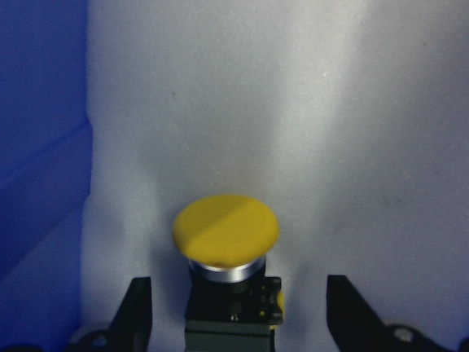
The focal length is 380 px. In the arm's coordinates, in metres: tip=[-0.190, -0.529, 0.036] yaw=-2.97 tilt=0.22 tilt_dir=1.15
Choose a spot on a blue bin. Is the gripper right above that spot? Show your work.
Blue bin: at (19, 134)
Going straight down, the gripper lands at: (237, 292)
Offset right in the picture: about -0.057 m
Offset up in the picture: about 0.079 m
Picture right, in the arm's axes = (cos(yaw), sin(yaw)) = (cos(-2.97), sin(-2.97)) = (-0.985, -0.171)
Picture up, in the arm's axes = (-sin(yaw), cos(yaw)) = (0.171, -0.985)
Move = offset right * picture right + offset up * picture up = -0.057 * (-0.985, -0.171) + 0.079 * (0.171, -0.985) = (0.070, -0.068) m
Goal = tip + move = (-0.190, -0.529) + (0.070, -0.068) = (-0.120, -0.597) m
Length of the move = sqrt(0.070^2 + (-0.068)^2) = 0.098 m
Lined up (within 0.02 m)? 0.098 >= 0.02, so no
